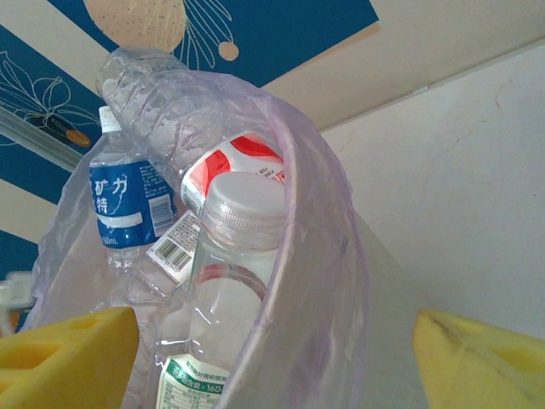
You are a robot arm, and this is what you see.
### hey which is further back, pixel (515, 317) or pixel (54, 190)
pixel (54, 190)

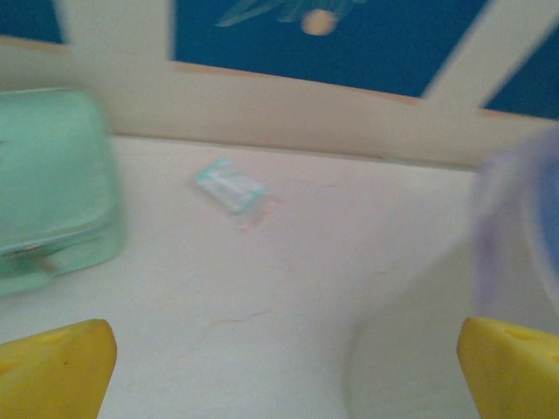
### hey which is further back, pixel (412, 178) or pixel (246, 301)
pixel (412, 178)

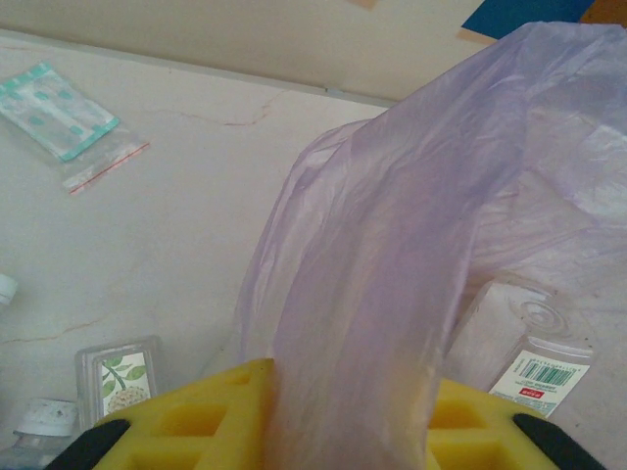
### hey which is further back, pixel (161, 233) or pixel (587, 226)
pixel (161, 233)

